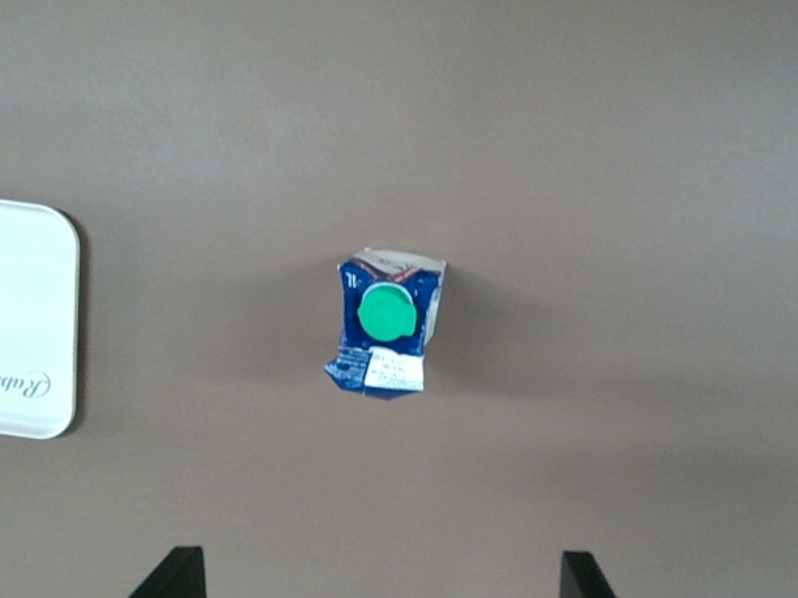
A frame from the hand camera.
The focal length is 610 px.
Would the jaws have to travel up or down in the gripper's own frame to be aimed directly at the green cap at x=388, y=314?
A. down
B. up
B.
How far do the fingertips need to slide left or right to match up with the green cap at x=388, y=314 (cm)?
Left 1.1 cm.
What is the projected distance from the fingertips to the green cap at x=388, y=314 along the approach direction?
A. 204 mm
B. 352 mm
A.
